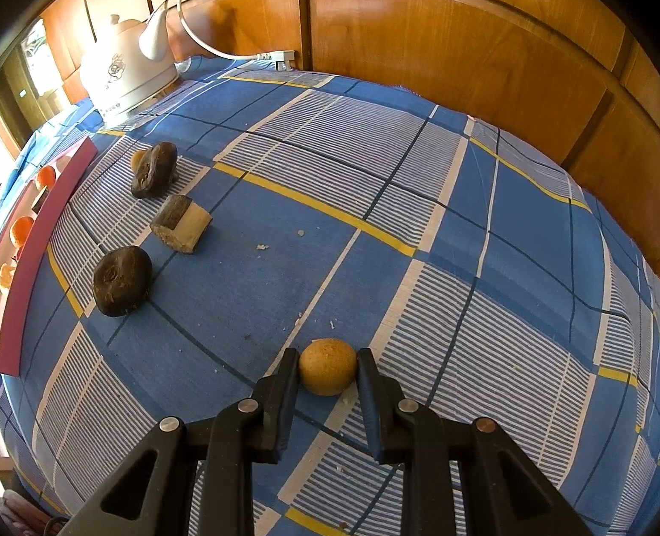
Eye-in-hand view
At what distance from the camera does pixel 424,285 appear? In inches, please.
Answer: 5.4
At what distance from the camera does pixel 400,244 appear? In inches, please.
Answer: 5.9
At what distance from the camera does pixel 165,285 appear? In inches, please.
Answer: 5.3
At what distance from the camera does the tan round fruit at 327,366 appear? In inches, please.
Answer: 4.1
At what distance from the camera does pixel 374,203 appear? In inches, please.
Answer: 6.5
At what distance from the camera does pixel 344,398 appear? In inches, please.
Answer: 4.4
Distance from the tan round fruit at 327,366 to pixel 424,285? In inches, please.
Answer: 2.8
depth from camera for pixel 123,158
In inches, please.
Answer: 7.7
